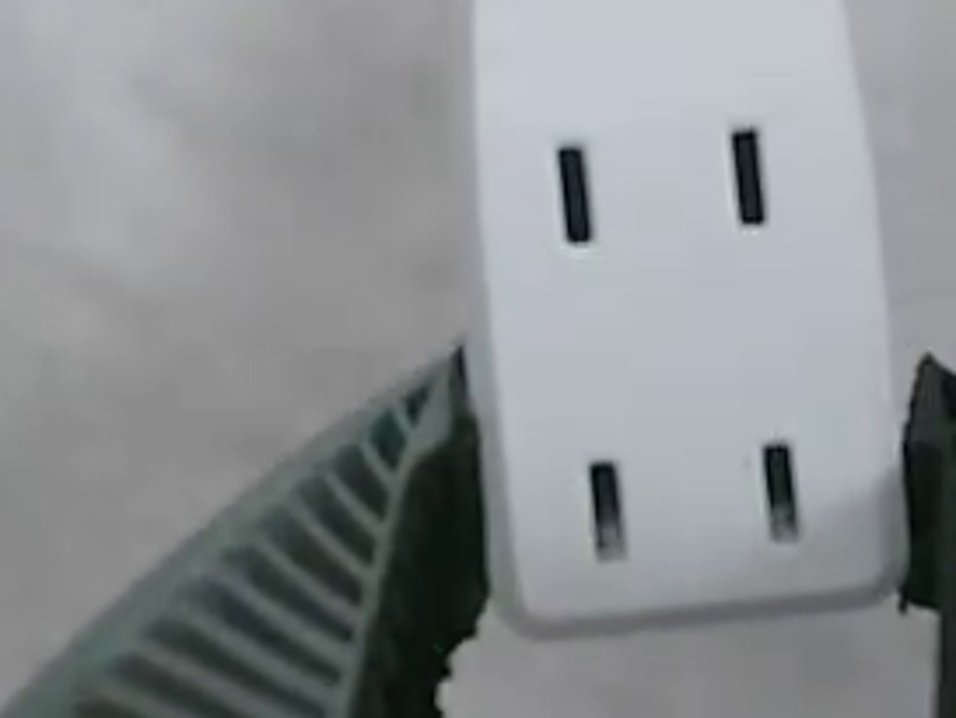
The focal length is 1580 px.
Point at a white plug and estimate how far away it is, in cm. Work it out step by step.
Location: (688, 411)
Endpoints: (479, 245), (872, 206)
Size in the image = √((872 - 479)² + (245 - 206)²) = 395 px
Physical size ≈ 2.6 cm
Depth = focal length · physical size / size in the image = 1580 · 2.6 / 395 = 10.4 cm
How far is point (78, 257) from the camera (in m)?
0.18
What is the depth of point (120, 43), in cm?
17.6
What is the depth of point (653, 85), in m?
0.10
